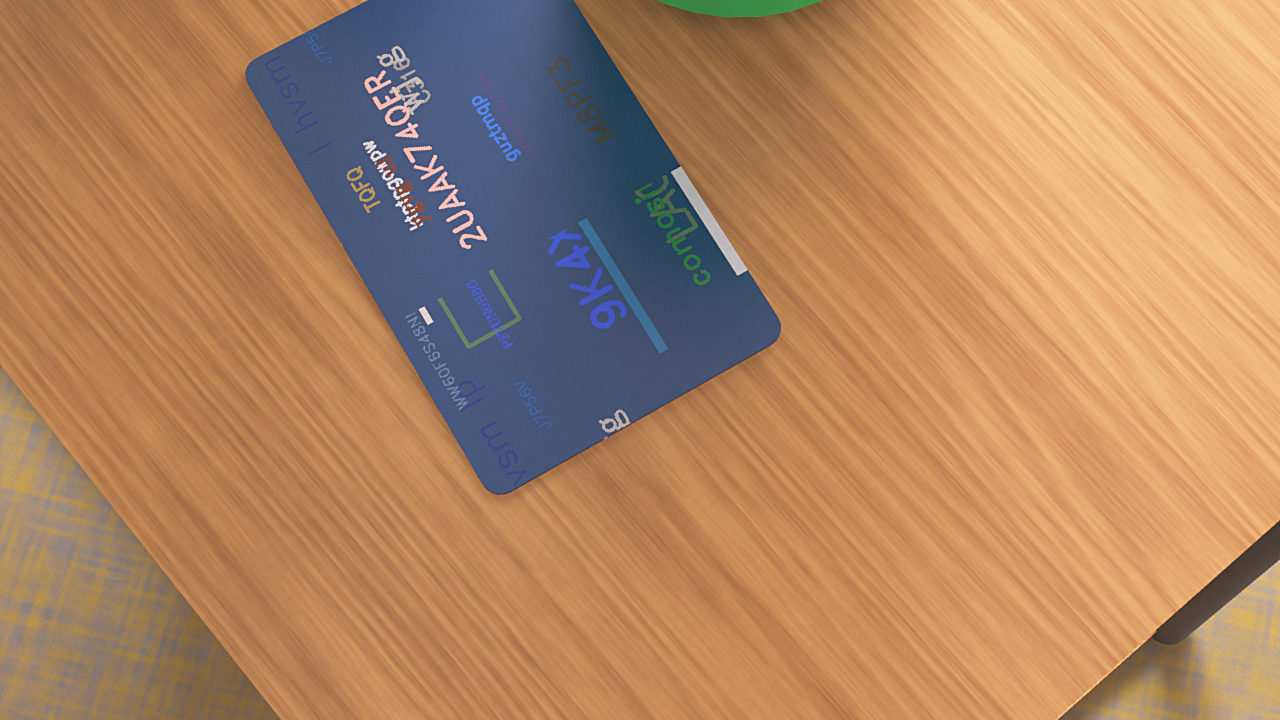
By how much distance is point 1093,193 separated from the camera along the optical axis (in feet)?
1.182

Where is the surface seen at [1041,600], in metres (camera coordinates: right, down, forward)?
(0.062, 0.037, 0.339)

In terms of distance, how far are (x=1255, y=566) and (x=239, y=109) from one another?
11.65 inches

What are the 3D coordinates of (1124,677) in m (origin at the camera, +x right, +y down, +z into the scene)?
(0.139, 0.091, 0.635)

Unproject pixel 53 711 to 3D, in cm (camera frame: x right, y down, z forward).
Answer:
(-16.7, 10.0, 63.2)

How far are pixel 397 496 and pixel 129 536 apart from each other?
0.325 meters

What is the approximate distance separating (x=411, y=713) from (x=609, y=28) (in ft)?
0.388

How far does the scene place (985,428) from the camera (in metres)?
0.348

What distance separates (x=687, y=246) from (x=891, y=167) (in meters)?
0.036

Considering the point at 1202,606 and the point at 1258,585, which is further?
the point at 1258,585

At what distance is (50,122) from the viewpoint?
364mm

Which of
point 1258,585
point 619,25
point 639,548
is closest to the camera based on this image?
point 639,548

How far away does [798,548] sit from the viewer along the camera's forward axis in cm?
34.2

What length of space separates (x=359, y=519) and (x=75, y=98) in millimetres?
87

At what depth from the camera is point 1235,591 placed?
1.871 ft

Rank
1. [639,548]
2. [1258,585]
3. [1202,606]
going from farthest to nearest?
1. [1258,585]
2. [1202,606]
3. [639,548]

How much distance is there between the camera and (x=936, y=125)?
1.194 ft

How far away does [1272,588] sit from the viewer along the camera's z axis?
643mm

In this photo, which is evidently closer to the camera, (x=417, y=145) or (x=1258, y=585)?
(x=417, y=145)

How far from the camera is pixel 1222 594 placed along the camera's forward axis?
1.884 ft

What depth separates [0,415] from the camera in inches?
25.97

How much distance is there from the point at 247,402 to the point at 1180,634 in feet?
1.166

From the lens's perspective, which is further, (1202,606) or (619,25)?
(1202,606)
